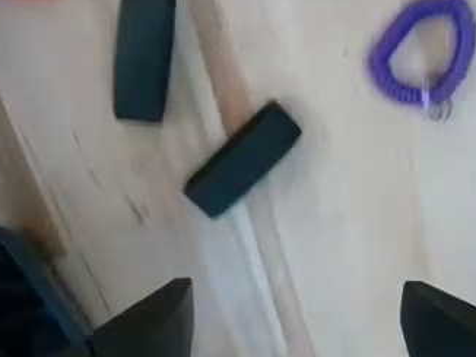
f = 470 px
(1) Split the photo with one vertical cut so the small black block at (262,142) and the purple coil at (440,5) land in different parts: is the purple coil in the right or left part?
[1] right
[2] left
Solution: [1]
(2) Turn this picture through a half turn: is the purple coil then on the right or left of it?
[1] right
[2] left
Solution: [2]
